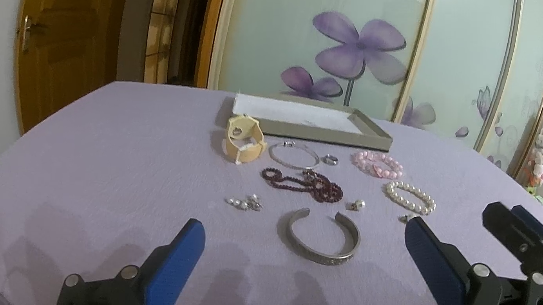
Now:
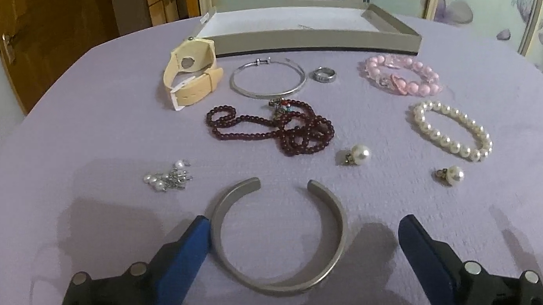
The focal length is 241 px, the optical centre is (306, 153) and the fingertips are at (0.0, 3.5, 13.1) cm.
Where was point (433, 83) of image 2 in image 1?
[399, 171]
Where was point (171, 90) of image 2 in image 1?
[238, 149]
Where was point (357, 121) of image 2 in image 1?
[354, 189]
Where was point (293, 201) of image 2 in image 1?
[327, 223]
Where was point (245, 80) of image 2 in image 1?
[280, 155]
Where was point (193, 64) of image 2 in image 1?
[240, 134]
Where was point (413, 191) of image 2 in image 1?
[389, 225]
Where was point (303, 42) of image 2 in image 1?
[314, 135]
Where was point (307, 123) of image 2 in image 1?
[327, 186]
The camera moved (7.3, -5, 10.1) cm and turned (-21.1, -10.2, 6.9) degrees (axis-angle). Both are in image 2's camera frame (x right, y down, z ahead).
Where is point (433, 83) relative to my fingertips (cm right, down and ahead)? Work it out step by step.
In image 1: (399, 171)
Lens distortion: too large to triangulate
Depth by eye ≈ 21.3 cm
Right of the camera ≈ 12.9 cm
Down from the camera ≈ -7.2 cm
From the fingertips = (right, down, depth) - fingertips = (12.9, -7.2, 21.3) - (0.0, 3.5, 13.1) = (12.9, -10.7, 8.2) cm
Between the fingers? no
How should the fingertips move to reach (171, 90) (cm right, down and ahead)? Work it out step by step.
In image 1: (238, 149)
Lens distortion: too large to triangulate
Depth by eye ≈ 17.4 cm
Right of the camera ≈ -11.4 cm
Down from the camera ≈ -5.3 cm
From the fingertips = (right, down, depth) - fingertips = (-11.4, -5.3, 17.4) - (0.0, 3.5, 13.1) = (-11.4, -8.8, 4.3) cm
Between the fingers? no
